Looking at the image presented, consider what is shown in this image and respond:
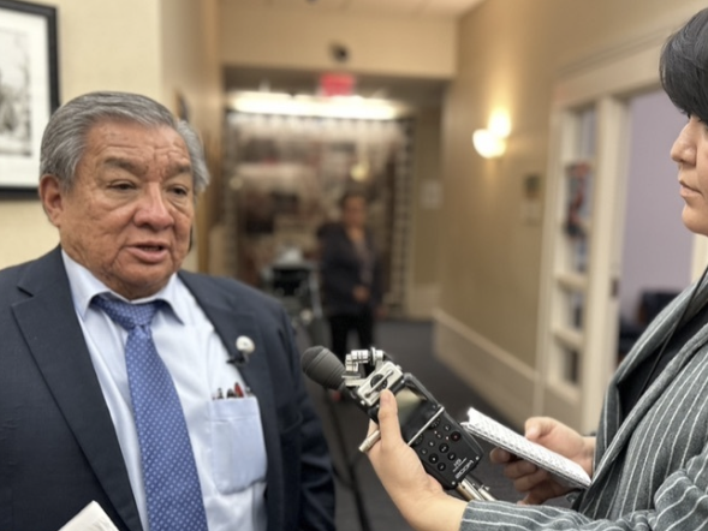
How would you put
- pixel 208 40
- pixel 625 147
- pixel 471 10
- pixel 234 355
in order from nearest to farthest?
pixel 234 355 → pixel 625 147 → pixel 208 40 → pixel 471 10

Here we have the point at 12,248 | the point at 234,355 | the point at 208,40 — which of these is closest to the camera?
the point at 234,355

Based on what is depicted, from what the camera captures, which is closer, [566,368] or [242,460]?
[242,460]

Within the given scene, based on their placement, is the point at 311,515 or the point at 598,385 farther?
the point at 598,385

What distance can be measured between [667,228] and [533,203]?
4.45 ft

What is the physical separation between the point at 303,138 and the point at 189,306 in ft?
27.8

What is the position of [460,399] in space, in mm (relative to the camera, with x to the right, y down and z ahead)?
(860, 1076, 5714)

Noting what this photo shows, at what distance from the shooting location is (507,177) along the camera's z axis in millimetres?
5533

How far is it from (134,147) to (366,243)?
4.51 meters

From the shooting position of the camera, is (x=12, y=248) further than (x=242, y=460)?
Yes

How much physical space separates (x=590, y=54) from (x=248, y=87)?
5.24 metres

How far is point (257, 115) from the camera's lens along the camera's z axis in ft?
31.2

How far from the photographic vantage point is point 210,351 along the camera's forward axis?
1.28 m

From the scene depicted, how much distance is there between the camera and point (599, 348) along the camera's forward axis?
4020 millimetres

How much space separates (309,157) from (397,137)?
1176 millimetres

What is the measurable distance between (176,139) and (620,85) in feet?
10.1

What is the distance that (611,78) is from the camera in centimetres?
381

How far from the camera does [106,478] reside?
3.44 feet

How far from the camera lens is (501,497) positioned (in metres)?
0.99

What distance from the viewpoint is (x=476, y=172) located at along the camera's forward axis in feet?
20.7

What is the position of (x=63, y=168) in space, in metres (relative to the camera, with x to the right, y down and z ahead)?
(-0.44, -0.15, 1.16)

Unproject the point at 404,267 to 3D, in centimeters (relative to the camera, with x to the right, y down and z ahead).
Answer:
(69, 3, 984)

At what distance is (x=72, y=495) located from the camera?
1.05 metres
